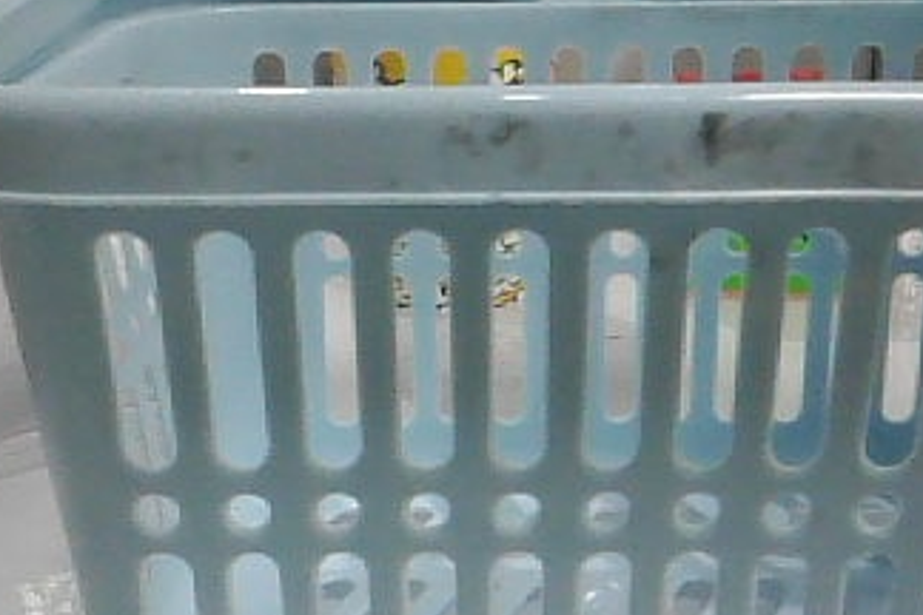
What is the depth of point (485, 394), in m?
0.28
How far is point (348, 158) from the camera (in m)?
0.24
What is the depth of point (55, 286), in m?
0.28
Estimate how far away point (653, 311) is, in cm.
27.4
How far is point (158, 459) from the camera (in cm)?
29.1
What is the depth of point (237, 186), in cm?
24.2
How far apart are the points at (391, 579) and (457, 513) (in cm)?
2.2
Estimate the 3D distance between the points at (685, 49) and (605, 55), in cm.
2.5
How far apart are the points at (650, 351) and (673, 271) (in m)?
0.02
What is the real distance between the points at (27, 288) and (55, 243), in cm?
1.6
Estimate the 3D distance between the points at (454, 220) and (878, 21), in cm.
23.5
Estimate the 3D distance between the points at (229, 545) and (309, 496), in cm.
2.1
